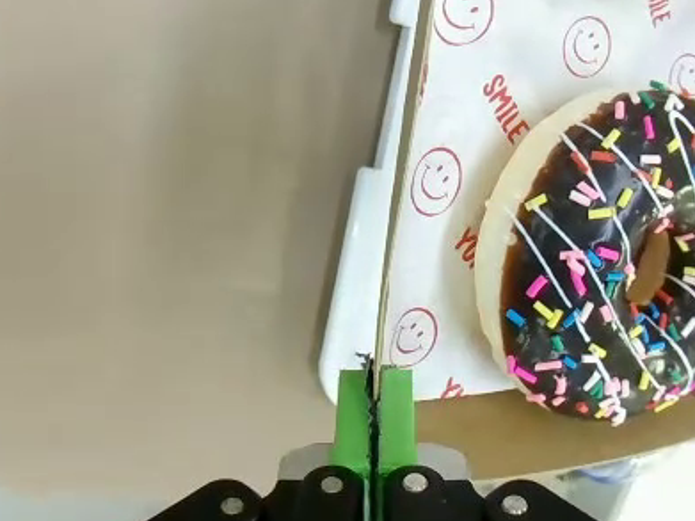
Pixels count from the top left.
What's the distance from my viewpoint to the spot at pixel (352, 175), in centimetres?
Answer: 45
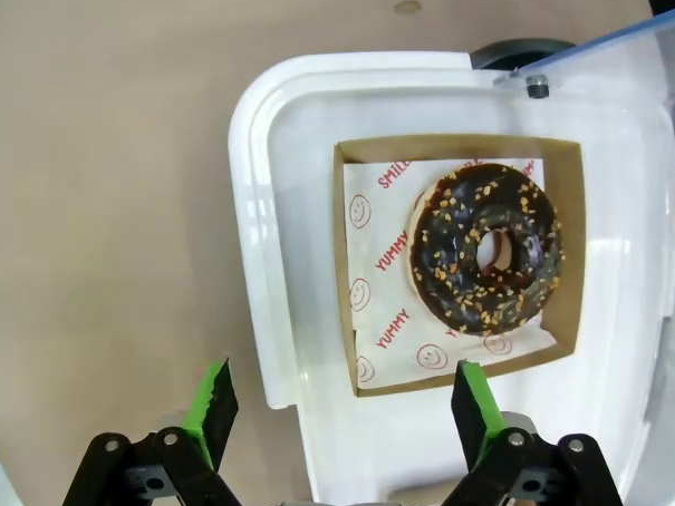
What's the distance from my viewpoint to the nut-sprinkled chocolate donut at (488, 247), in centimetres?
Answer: 21
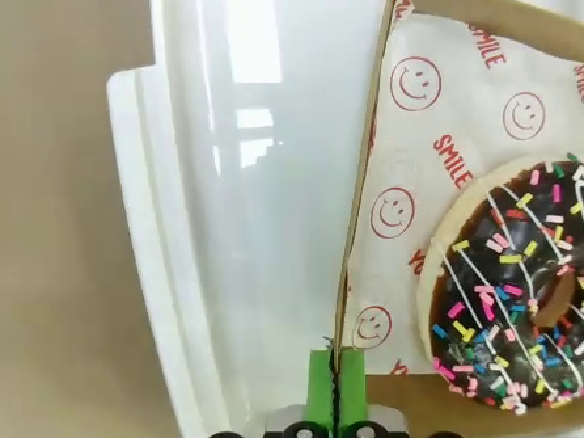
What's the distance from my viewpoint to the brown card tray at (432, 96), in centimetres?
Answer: 15
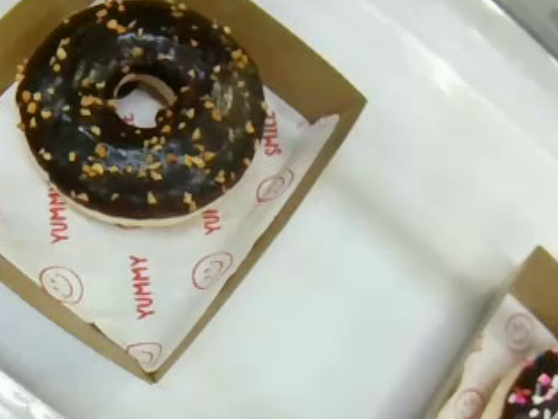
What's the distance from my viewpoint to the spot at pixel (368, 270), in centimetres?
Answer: 27
